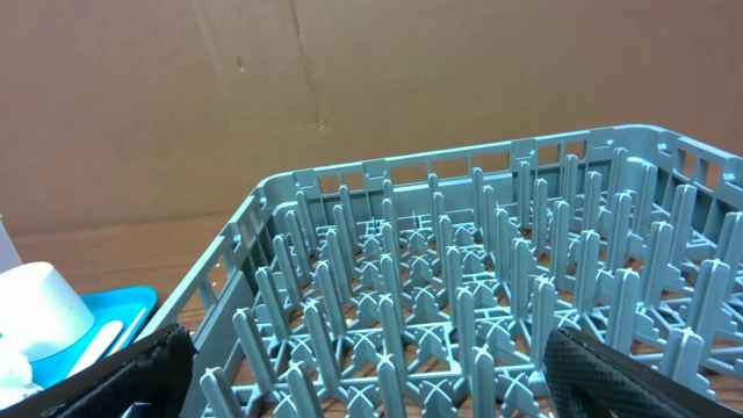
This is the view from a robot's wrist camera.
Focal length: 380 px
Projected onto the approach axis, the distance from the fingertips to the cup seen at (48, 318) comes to 227 mm.
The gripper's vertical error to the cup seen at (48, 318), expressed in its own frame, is 192 mm down.
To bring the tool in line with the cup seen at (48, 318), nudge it left.
